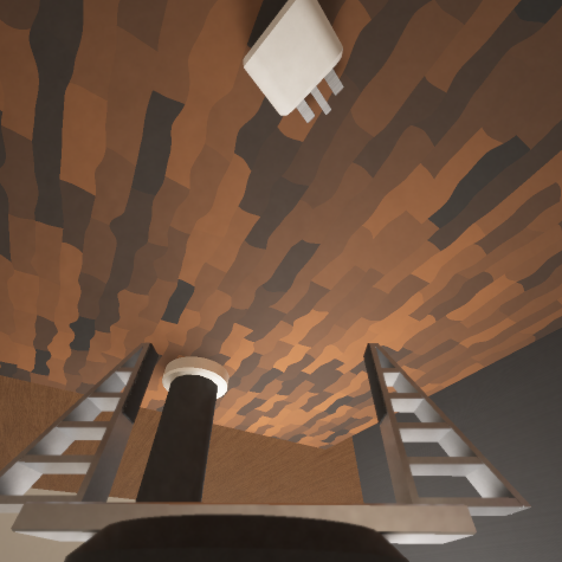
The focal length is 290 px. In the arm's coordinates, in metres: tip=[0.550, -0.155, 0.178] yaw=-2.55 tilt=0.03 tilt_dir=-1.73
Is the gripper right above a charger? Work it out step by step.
Charger: pixel (296, 56)
Going straight down, the gripper lands at: (268, 186)
Offset right in the image ≈ 0.018 m
Offset up in the image ≈ 0.081 m
Image right, in the arm's axes = (cos(yaw), sin(yaw)) = (cos(-2.55), sin(-2.55)) = (-0.830, -0.558)
Image up, in the arm's axes = (-sin(yaw), cos(yaw)) = (0.558, -0.830)
Move = offset right × image right + offset up × image up = 0.018 × (-0.830, -0.558) + 0.081 × (0.558, -0.830) = (0.030, -0.077) m
Target = tip + move = (0.550, -0.155) + (0.030, -0.077) = (0.580, -0.232) m
Distance to move = √(0.030² + (-0.077)²) = 0.083 m
Lined up (within 0.02 m)? 0.083 ≥ 0.02, so no
